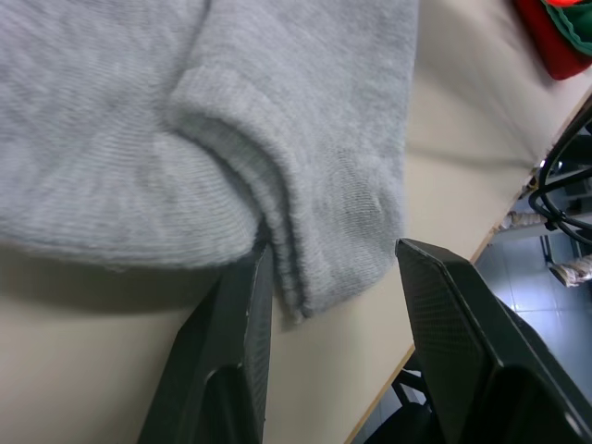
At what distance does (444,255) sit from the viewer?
0.081 m

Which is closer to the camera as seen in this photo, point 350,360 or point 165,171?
point 165,171

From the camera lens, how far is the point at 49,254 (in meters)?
0.059

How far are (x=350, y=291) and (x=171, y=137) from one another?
6.2 centimetres

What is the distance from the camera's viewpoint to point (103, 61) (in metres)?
0.074

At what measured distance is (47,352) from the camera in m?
0.071

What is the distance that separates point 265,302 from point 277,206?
0.070 feet

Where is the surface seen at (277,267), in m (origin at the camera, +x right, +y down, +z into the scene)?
(-0.004, 0.012, 0.093)

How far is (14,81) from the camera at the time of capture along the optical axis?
6.3 centimetres

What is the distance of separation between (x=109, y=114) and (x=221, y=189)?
2.7cm

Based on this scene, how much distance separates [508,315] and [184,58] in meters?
0.088

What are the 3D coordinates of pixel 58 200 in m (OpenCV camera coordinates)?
(-0.040, -0.004, 0.060)

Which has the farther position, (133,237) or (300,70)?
(300,70)

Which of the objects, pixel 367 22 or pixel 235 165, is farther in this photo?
pixel 367 22

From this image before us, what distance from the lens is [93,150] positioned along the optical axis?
0.223ft

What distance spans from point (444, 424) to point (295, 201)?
5.6 centimetres

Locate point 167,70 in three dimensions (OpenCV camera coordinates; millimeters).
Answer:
(-29, -34, 82)

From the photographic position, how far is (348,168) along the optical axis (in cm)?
11.0

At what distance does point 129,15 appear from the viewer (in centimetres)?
8.1

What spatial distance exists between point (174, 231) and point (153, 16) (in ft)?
0.177

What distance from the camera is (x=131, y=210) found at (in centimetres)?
6.5
